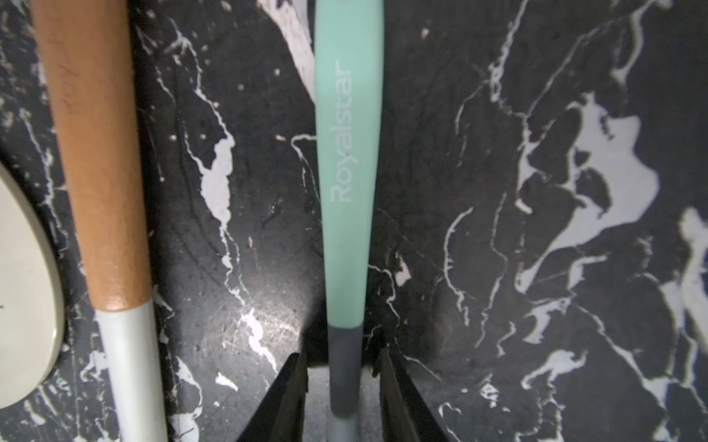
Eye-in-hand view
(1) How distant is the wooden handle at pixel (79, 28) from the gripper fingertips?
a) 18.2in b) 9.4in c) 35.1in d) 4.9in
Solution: d) 4.9in
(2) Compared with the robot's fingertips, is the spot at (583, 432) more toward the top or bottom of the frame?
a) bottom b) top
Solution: a) bottom
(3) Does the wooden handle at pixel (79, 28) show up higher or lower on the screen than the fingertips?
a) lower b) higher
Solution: b) higher
